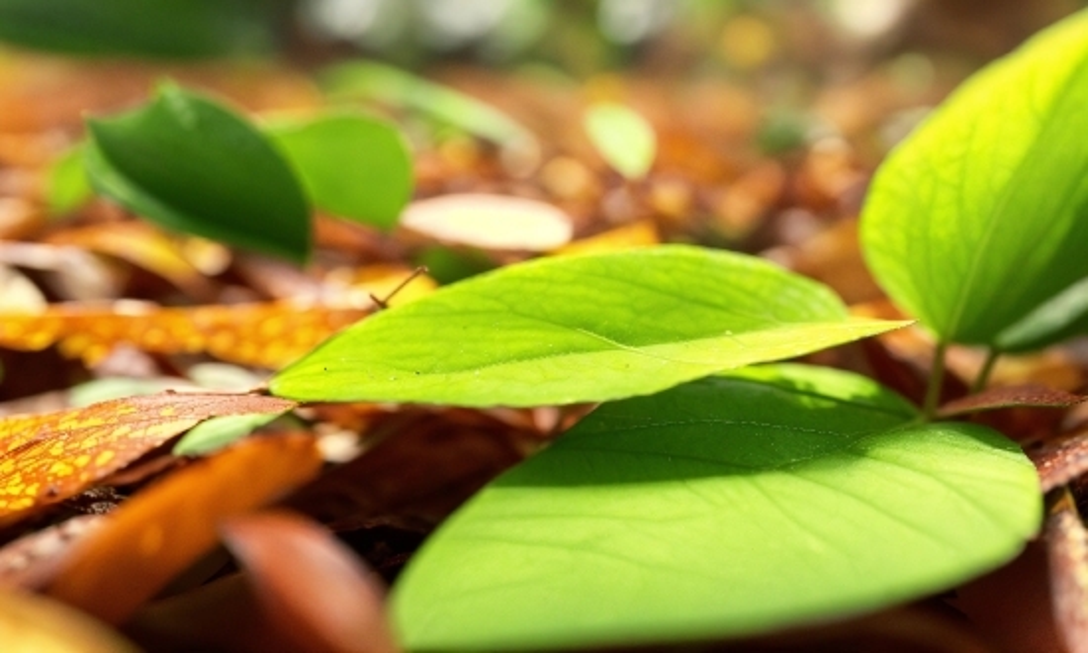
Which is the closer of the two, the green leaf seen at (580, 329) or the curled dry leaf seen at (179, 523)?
curled dry leaf
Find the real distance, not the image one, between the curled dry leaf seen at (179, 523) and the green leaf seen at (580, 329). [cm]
5.3
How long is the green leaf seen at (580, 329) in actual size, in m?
0.074
